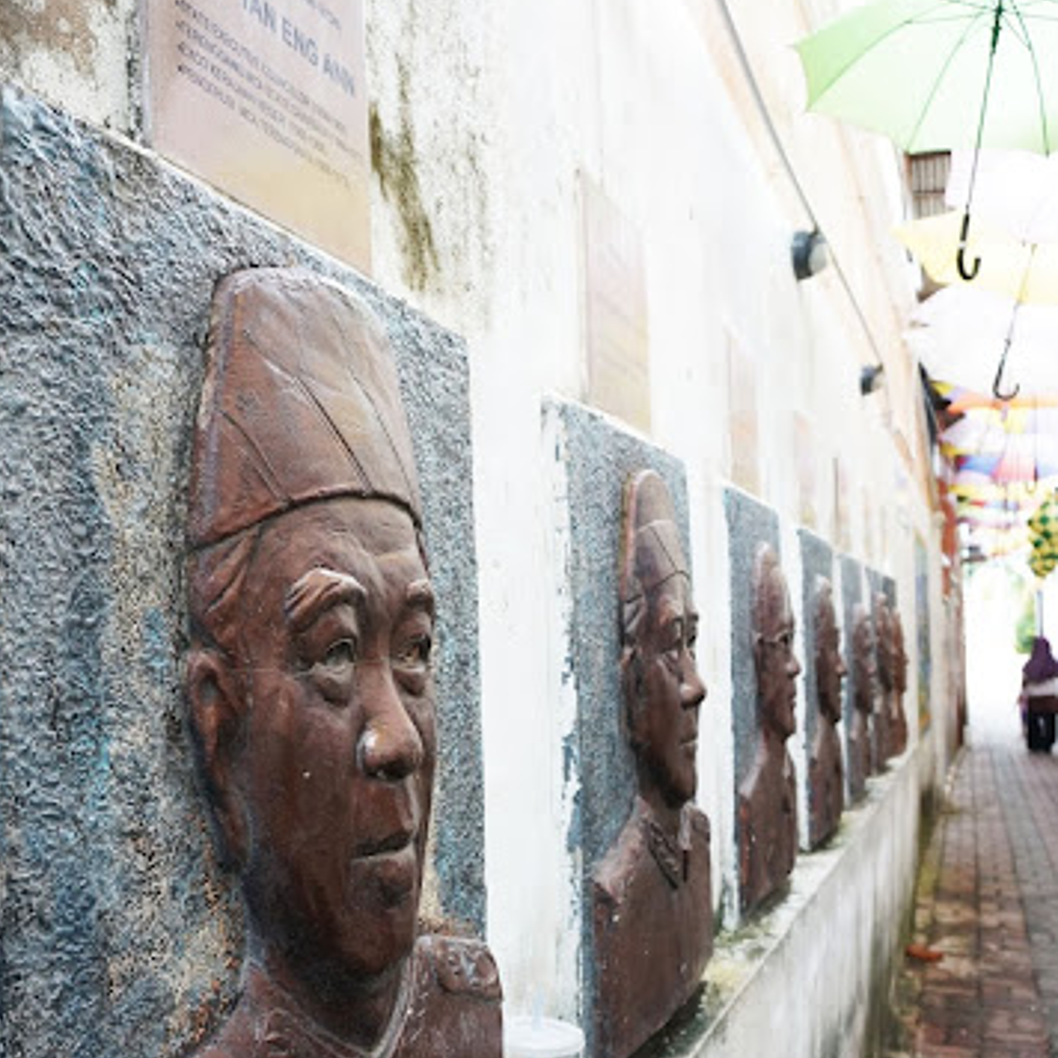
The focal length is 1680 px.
Q1. Let me check the distance from the carved songkok hat seen at column 295, row 405 to the bronze face relief seen at column 331, row 973. (in m)
A1. 0.370 m.

